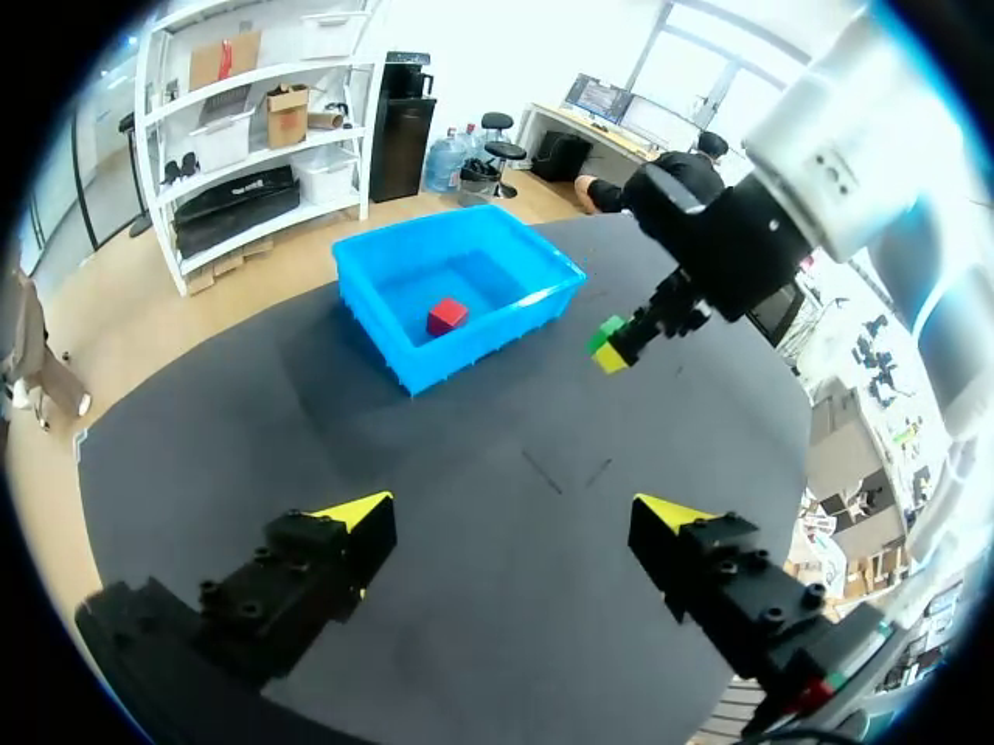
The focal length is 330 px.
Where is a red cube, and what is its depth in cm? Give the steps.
Location: (448, 315)
Opposite edges: (428, 332), (460, 304)
Apparent span = √((460 − 428)² + (332 − 304)²) = 43 px
True span ≈ 4.2 cm
Depth = focal length × true span ÷ apparent span = 330 × 4.2 ÷ 43 = 32.2 cm
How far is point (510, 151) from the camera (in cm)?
184.9
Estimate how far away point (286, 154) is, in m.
1.144
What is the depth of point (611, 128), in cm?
206.7
